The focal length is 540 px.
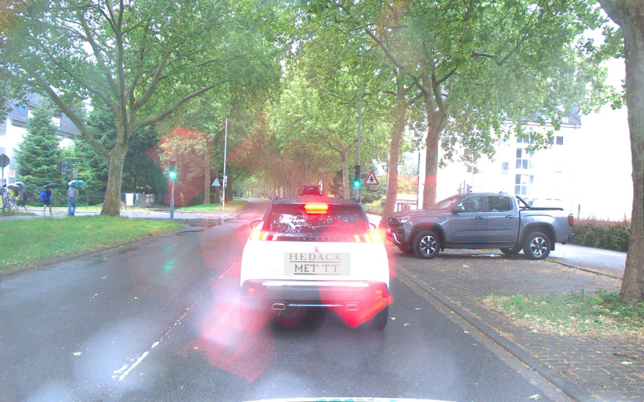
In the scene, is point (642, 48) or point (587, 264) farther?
point (587, 264)

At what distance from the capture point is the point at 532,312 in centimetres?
722

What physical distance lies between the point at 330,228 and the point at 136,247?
11.8m

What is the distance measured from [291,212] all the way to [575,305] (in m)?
4.27

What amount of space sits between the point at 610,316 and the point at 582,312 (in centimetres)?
34

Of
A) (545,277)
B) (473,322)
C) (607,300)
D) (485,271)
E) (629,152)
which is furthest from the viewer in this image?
(629,152)

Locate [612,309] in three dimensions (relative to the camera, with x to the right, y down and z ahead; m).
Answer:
(3.80, 1.41, 7.22)

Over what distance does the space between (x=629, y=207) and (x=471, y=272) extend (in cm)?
2024

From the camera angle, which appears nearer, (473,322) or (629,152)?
(473,322)

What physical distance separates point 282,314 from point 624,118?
92.6ft

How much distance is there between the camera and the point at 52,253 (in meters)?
12.2

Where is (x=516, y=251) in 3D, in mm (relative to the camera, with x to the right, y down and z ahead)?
(5922, 1589, 16941)

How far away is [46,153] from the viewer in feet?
158

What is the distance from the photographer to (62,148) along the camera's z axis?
57473mm

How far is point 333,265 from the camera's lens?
5.94 m

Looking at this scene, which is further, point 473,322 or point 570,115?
point 570,115

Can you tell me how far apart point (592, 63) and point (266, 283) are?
446 inches

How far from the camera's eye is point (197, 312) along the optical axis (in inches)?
285

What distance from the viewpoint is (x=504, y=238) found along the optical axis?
15.3 meters

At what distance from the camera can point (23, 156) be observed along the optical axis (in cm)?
4741

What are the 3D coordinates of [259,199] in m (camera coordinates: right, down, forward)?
(-0.76, 0.02, 6.04)

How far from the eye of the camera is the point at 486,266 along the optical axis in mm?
13385

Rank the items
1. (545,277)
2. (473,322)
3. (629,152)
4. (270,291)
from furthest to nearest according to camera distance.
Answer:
1. (629,152)
2. (545,277)
3. (473,322)
4. (270,291)
